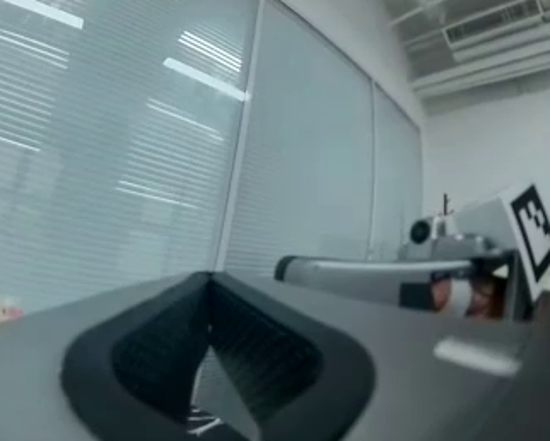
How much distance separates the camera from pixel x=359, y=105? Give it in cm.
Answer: About 158.5 centimetres from the camera.
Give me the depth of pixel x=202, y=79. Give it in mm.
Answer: It's 819 millimetres away.
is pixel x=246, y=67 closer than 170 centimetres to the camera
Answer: yes
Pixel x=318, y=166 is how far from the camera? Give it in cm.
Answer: Looks like 129.3 centimetres.
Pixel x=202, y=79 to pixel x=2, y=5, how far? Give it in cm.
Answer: About 74.0 centimetres, straight-line.
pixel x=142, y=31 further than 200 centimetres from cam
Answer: no
